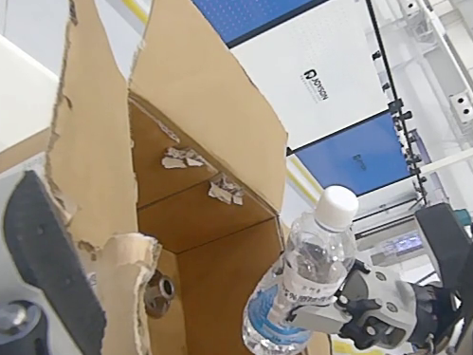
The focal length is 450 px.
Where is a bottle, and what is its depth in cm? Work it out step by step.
Position in the image: (319, 250)
Edge pixels: (279, 259), (335, 292)
Size in the image = √((335 − 279)² + (292 − 259)²) = 65 px
Actual size ≈ 5.2 cm
Depth = focal length × actual size ÷ size in the image = 450 × 5.2 ÷ 65 = 36.0 cm
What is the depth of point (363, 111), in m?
3.711
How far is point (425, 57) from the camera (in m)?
8.408
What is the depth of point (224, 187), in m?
0.503
